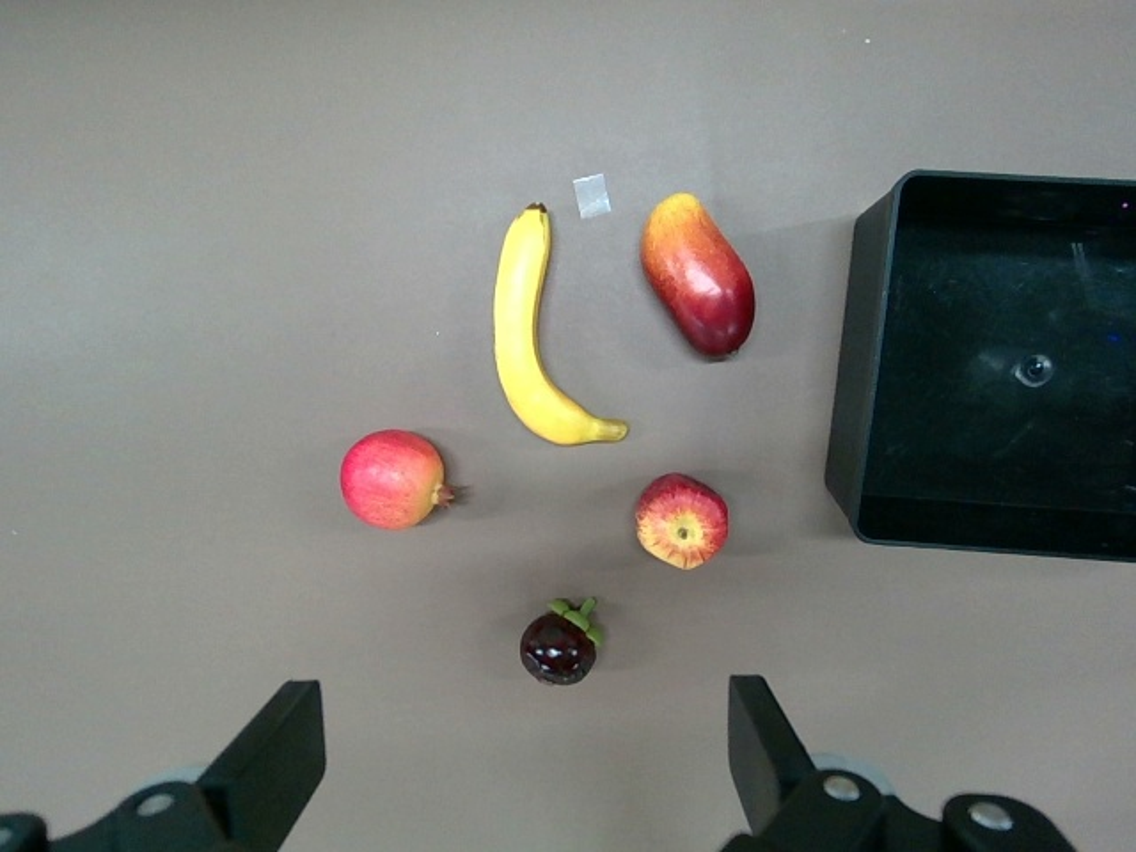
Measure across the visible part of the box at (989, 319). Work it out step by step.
Physical size ≈ 24.4 cm
Edges: (978, 549), (997, 175)
Apparent size = √((997 − 978)² + (549 − 175)²) = 374 px
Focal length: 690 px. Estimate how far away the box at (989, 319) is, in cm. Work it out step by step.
Depth = focal length × physical size / apparent size = 690 × 24.4 / 374 = 45.0 cm
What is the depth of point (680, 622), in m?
0.585
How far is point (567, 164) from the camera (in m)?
0.527
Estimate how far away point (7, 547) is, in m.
0.608
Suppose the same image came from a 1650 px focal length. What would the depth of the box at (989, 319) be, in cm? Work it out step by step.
Depth = focal length × physical size / apparent size = 1650 × 24.4 / 374 = 107.6 cm
